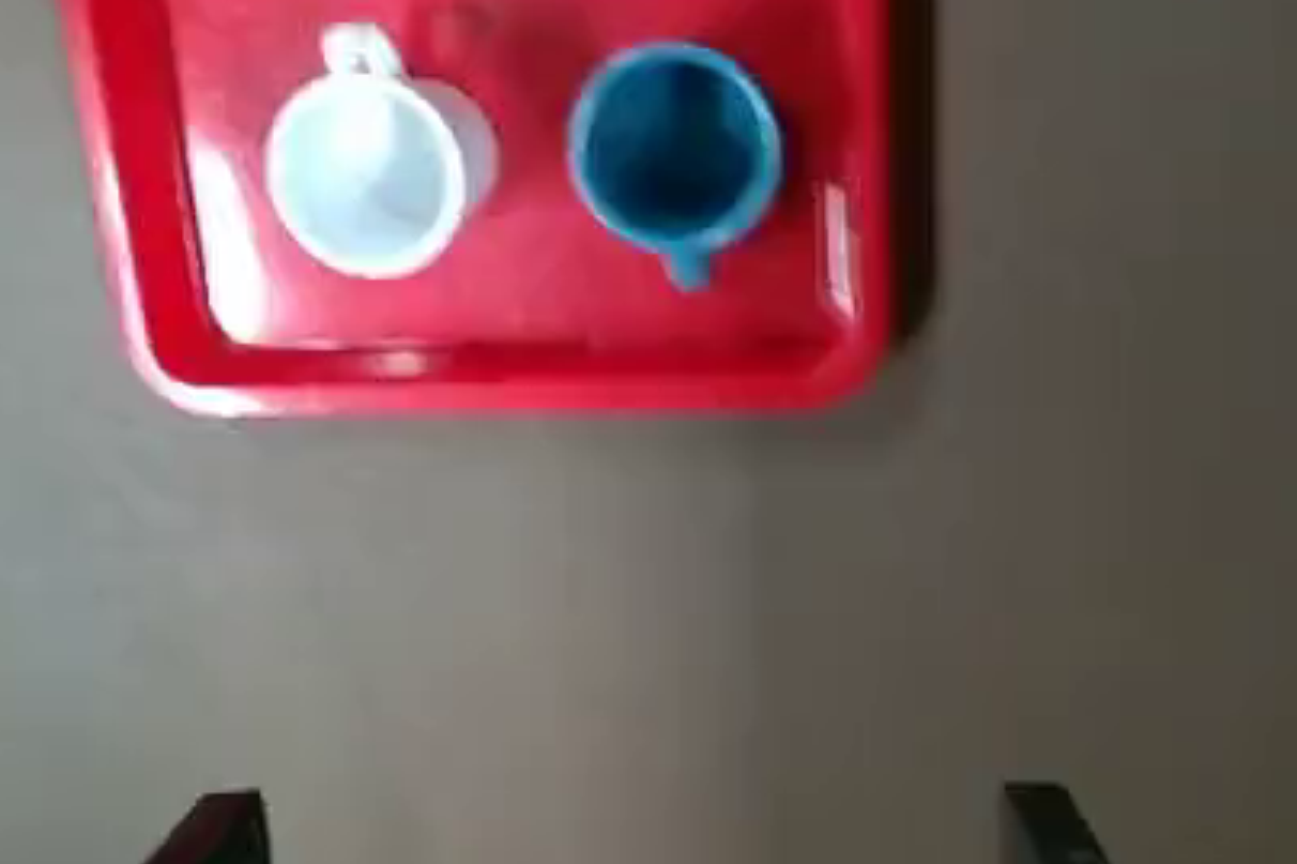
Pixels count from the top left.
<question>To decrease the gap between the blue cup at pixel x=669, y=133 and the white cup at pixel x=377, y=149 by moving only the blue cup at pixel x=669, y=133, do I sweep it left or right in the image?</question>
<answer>left</answer>
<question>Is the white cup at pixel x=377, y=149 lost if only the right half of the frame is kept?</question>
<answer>yes</answer>
